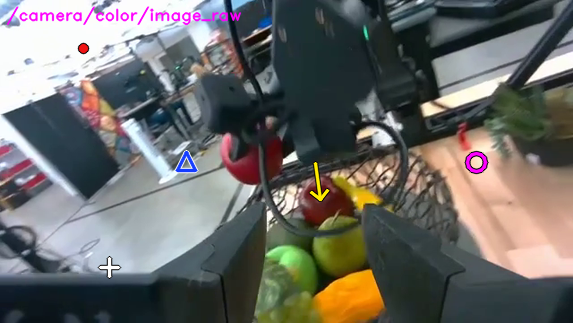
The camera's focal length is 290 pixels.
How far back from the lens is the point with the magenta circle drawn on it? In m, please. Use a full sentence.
The camera is separated from the point with the magenta circle drawn on it by 0.46 m.
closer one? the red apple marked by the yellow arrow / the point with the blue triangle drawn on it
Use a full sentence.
Of the red apple marked by the yellow arrow and the point with the blue triangle drawn on it, nearest the camera position is the red apple marked by the yellow arrow.
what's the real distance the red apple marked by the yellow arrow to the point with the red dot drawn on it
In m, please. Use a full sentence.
Going straight from the red apple marked by the yellow arrow to the point with the red dot drawn on it covers 5.02 m.
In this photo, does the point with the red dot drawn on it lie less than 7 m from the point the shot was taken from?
yep
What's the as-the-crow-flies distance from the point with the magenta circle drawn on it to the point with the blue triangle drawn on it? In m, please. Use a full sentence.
In the real scene, the point with the magenta circle drawn on it and the point with the blue triangle drawn on it are separated by 3.85 m, point to point.
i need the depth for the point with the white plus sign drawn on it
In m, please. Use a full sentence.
From where the picture was taken, the point with the white plus sign drawn on it is about 2.49 m away.
